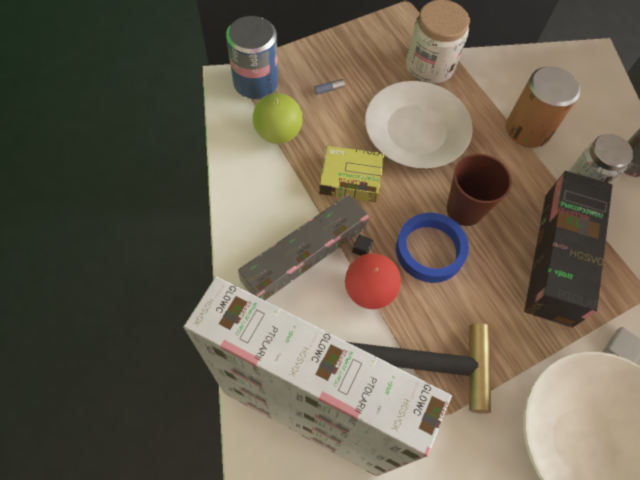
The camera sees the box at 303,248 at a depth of 75.1 centimeters.
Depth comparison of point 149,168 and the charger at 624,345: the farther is point 149,168.
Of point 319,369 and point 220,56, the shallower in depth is point 319,369.
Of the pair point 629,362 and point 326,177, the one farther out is point 326,177.
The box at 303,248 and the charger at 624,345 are 44.4 centimeters apart.
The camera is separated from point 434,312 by 76.4 centimeters.
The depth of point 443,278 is 77.1 centimeters.
